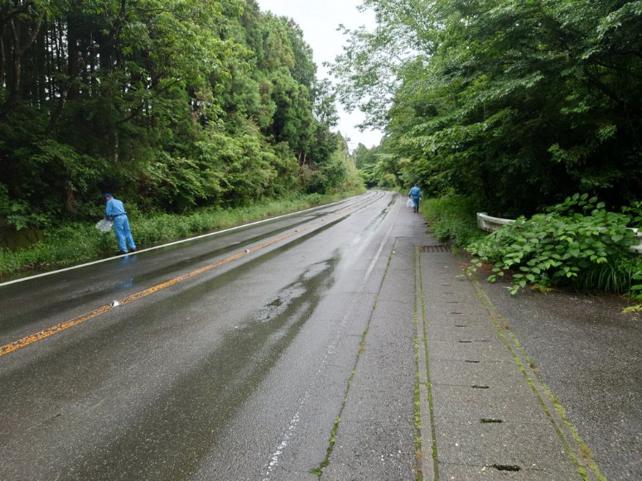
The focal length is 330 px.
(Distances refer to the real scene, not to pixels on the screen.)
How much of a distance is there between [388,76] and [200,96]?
9855mm

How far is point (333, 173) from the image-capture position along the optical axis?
3600 centimetres

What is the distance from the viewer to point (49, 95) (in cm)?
1198

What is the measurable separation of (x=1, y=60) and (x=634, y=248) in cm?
1559

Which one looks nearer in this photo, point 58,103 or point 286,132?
point 58,103

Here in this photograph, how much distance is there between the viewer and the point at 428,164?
11.0 m

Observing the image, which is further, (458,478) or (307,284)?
(307,284)

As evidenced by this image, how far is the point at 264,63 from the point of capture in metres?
28.5

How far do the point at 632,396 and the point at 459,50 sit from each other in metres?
7.63

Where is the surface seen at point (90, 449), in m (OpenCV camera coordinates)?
(-1.52, 1.38, 2.18)

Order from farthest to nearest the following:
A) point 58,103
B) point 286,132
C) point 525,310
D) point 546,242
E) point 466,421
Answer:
point 286,132 → point 58,103 → point 546,242 → point 525,310 → point 466,421

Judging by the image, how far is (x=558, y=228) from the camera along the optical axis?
15.9ft

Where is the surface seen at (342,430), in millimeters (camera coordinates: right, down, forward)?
(147, 1296, 2252)

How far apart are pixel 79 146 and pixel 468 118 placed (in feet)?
37.6

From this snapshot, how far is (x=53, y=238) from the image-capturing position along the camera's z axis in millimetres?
9742

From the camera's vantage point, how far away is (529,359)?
9.91 feet

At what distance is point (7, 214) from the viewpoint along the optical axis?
908 cm

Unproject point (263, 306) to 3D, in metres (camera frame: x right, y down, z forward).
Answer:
(-0.83, 0.95, 4.73)

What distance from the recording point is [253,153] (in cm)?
2041

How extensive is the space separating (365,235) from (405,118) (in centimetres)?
612

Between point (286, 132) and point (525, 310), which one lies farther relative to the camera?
point (286, 132)

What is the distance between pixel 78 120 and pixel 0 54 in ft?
8.16

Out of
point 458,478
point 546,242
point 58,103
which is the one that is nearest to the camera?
point 458,478
